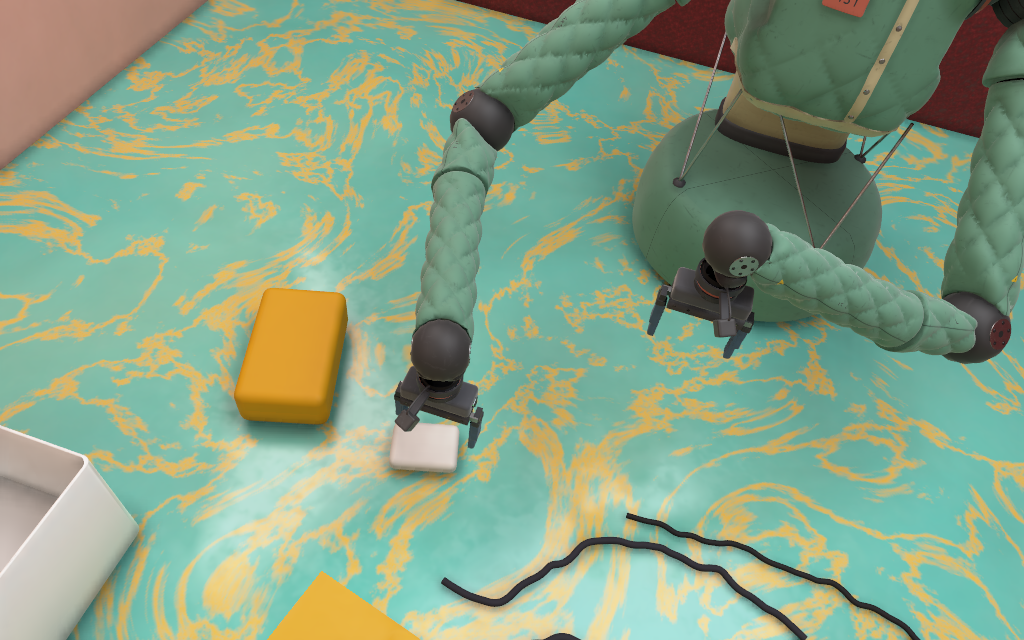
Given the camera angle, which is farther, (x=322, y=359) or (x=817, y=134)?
(x=817, y=134)

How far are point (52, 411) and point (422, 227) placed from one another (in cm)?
81.1

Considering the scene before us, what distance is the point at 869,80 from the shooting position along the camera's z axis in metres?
1.201

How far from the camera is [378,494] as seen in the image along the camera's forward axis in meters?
1.251

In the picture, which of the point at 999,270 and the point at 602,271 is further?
the point at 602,271

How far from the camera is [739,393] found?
57.65 inches

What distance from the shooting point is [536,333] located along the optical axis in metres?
1.506

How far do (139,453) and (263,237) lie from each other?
544 millimetres

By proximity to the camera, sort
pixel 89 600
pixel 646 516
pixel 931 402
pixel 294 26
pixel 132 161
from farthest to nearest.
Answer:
pixel 294 26
pixel 132 161
pixel 931 402
pixel 646 516
pixel 89 600

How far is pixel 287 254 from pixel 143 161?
1.524 ft

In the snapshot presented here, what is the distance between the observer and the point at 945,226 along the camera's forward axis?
1861 mm

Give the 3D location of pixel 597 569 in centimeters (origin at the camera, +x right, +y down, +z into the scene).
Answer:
(14.3, 41.8, 120.9)

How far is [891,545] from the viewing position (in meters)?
1.292

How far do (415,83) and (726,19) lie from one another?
0.894m

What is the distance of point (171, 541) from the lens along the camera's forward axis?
3.821ft

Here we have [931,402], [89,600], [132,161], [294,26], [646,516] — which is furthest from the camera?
[294,26]

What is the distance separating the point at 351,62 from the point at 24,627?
1.578 m

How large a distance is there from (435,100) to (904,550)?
4.982 feet

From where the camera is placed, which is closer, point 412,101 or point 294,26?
point 412,101

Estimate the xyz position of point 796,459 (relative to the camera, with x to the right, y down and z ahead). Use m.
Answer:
(0.544, 0.267, 1.382)

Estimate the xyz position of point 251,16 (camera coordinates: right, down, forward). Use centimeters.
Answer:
(-76.8, -89.4, 212.8)

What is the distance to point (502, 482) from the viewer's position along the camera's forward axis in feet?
4.228

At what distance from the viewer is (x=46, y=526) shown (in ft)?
3.072
